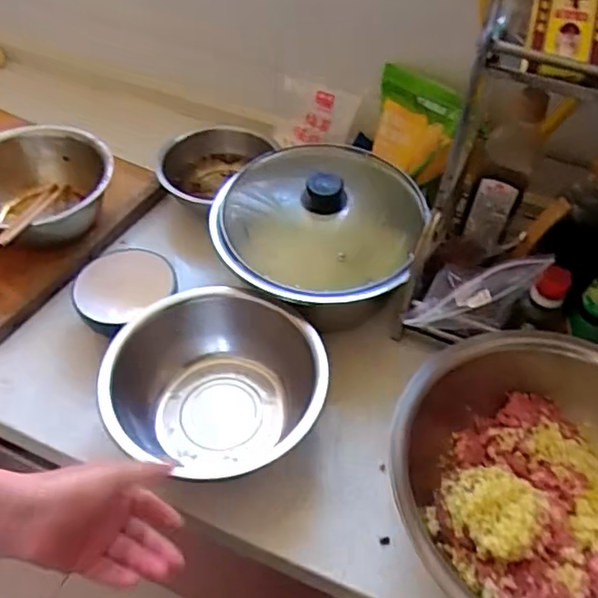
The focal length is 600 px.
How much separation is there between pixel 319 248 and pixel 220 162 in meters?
0.247

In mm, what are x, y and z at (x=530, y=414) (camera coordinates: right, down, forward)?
(242, 121, 618)

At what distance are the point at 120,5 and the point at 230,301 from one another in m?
0.552

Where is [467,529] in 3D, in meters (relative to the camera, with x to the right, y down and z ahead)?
(0.151, 0.205, 0.529)

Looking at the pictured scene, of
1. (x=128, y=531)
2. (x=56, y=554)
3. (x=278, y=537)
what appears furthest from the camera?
(x=278, y=537)

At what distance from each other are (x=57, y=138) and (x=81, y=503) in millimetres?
537

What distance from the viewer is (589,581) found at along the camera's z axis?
524 mm

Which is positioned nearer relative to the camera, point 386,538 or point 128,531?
point 128,531

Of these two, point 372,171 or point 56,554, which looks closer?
point 56,554

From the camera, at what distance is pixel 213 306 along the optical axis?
2.171 ft

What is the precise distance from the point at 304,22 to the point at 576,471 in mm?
823

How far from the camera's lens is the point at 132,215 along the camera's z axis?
0.850 m

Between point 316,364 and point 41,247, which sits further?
point 41,247

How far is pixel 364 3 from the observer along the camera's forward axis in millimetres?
886

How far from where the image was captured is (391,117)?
2.706 feet

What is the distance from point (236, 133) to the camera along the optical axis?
34.96 inches

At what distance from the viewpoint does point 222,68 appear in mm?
951

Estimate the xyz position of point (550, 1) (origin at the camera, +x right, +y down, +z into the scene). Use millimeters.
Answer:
(209, -247, 493)

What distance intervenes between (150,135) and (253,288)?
0.505m

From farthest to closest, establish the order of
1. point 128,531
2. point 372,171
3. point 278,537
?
1. point 372,171
2. point 278,537
3. point 128,531

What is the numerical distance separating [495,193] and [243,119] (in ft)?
1.463

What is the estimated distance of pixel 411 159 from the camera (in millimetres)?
793

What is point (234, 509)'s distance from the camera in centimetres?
59.5
